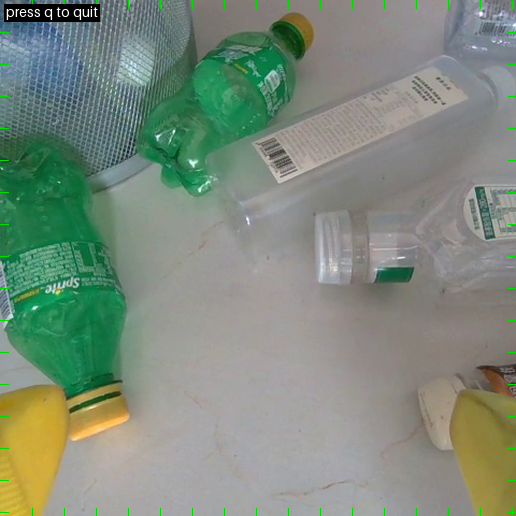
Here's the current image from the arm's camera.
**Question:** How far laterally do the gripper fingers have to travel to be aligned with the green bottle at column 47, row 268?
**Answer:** left 10.4 cm

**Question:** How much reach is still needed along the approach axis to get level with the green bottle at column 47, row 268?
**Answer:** 11.3 cm

